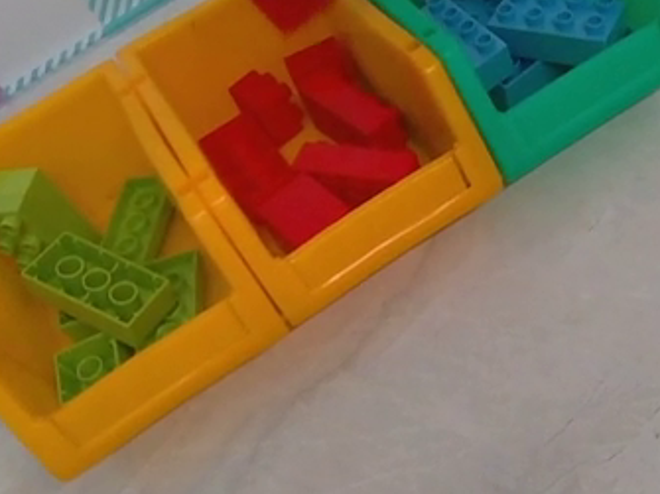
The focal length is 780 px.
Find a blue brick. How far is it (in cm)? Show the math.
Location: (550, 26)
Edges: (494, 16), (618, 35)
Apparent span = √((618 - 494)² + (35 - 16)²) = 125 px
Actual span ≈ 6.5 cm
Distance from the camera = focal length × actual span / apparent span = 780 × 6.5 / 125 = 40.6 cm
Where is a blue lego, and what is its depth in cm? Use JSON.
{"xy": [489, 52], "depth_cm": 38.9}
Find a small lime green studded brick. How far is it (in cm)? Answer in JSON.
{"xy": [20, 209], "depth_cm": 37.9}
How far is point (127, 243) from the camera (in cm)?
42.3
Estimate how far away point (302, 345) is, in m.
0.38
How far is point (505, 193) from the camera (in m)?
0.40
